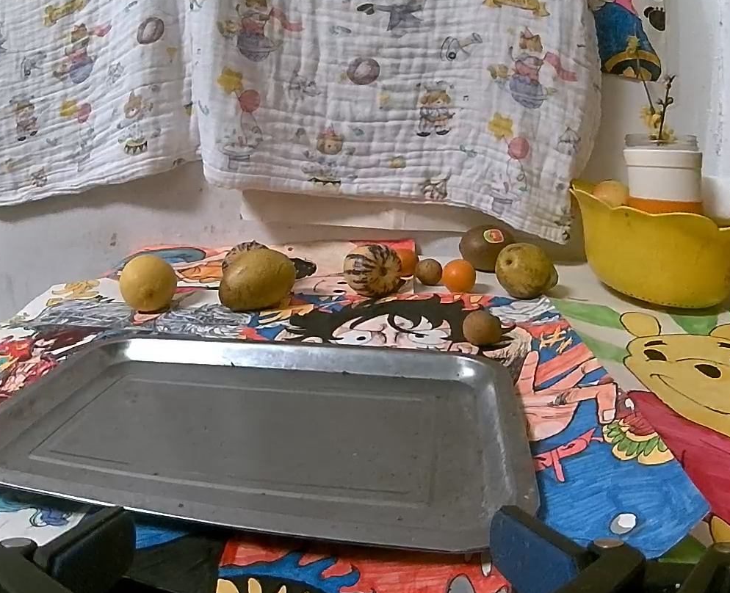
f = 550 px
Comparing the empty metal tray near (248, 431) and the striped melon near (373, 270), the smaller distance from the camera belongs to the empty metal tray.
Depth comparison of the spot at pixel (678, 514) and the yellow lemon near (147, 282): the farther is the yellow lemon near (147, 282).
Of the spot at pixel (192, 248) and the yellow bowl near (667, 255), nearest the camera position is the yellow bowl near (667, 255).
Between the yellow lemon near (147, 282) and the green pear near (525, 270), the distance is 353 mm.
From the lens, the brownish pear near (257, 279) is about 483 mm away.
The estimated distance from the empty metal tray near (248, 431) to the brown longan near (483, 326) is 200 mm.
